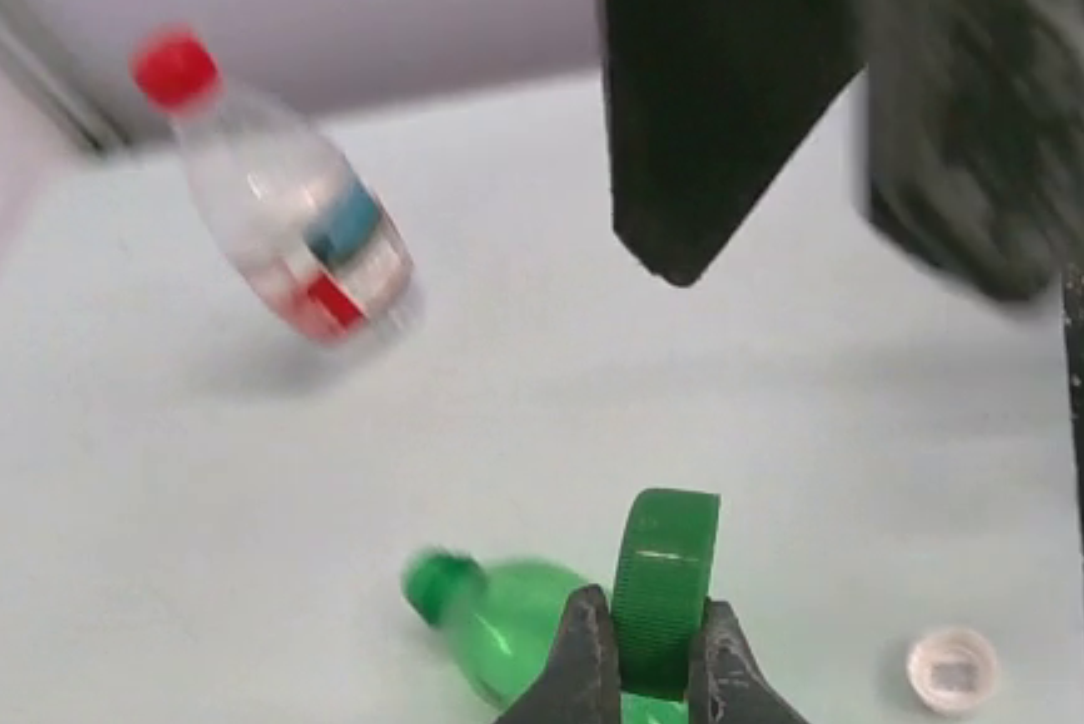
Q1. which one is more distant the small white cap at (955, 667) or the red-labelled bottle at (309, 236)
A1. The red-labelled bottle

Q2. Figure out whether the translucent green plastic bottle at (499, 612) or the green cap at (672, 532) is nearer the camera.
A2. The green cap

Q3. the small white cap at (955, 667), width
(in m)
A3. 0.031 meters

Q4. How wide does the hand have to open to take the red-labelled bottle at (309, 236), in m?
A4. 0.067 meters

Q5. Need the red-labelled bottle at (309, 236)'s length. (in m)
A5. 0.155 meters

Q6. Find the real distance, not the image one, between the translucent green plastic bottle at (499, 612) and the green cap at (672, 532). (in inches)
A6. 9.2 inches

